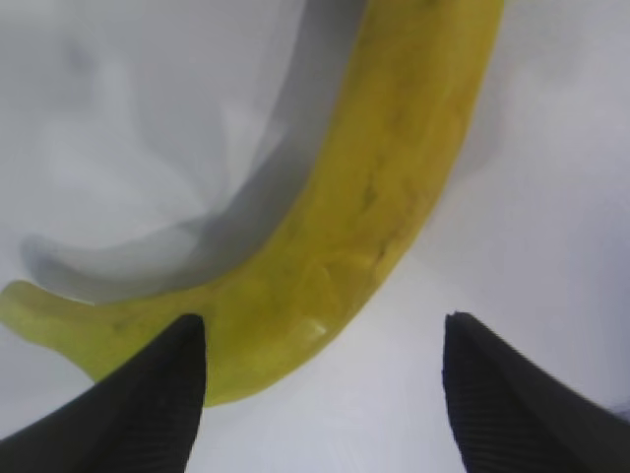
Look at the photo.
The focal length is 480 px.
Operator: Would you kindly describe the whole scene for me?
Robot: A curved yellow banana, possibly a replica, lies on a pale, whitish surface and runs out of view at the top. Two dark gripper fingertips reach in from the bottom edge. The picture is somewhat blurry, with soft shadows beside the banana.
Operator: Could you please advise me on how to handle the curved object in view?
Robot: Grip it gently across its narrower width near the middle, using only light pressure so it isn't squashed.
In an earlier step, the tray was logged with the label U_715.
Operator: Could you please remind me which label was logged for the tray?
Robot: U_715
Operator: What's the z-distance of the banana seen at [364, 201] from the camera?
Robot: 11.5 centimetres.
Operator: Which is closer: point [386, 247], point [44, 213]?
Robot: Point [386, 247].
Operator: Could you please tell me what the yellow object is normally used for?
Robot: It looks like a banana, which is normally eaten as food, though this one may be a toy or replica.
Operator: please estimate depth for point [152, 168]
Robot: 15.4 centimetres.
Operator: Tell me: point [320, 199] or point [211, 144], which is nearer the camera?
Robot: Point [320, 199].
